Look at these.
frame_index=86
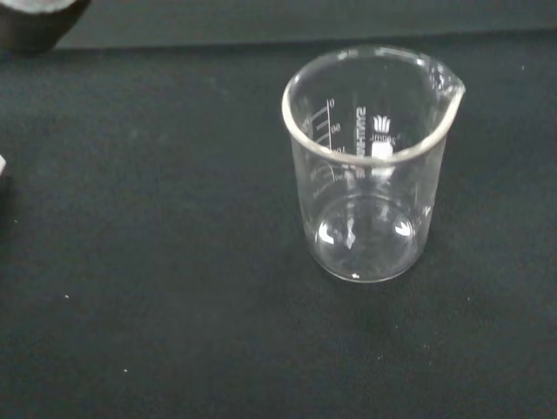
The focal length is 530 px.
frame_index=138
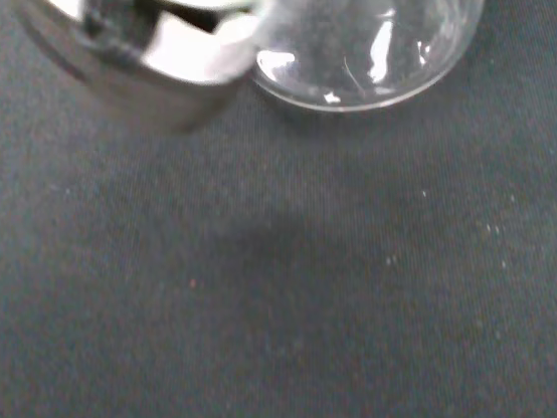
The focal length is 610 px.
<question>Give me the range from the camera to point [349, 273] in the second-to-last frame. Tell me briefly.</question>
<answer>I'd say 10.4 in.</answer>
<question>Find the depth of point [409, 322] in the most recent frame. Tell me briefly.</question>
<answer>Looks like 4.8 in.</answer>
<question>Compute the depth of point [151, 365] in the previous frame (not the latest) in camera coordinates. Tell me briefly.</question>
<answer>Roughly 10.0 in.</answer>
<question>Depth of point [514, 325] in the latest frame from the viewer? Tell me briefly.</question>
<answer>Roughly 4.7 in.</answer>
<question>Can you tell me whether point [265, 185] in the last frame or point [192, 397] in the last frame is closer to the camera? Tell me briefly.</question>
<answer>Going with point [192, 397] in the last frame.</answer>
